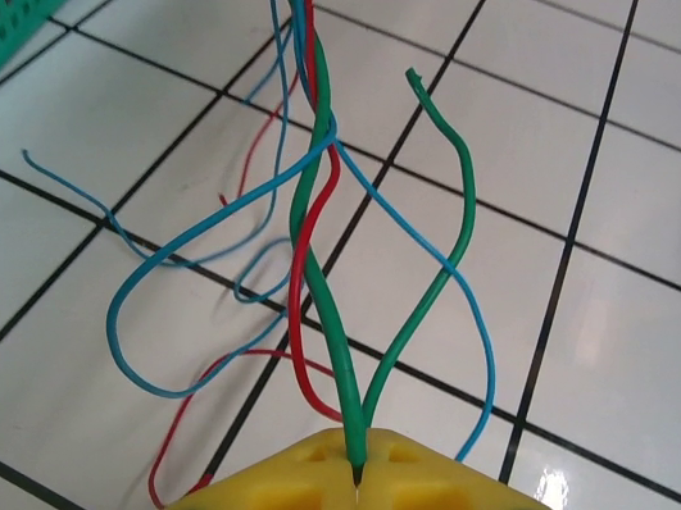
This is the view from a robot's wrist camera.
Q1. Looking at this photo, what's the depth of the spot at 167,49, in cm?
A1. around 29.5 cm

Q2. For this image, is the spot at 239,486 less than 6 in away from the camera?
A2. yes

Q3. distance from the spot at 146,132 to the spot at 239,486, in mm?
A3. around 229 mm

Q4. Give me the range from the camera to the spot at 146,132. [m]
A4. around 0.261 m

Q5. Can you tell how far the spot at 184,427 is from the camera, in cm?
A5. around 18.8 cm

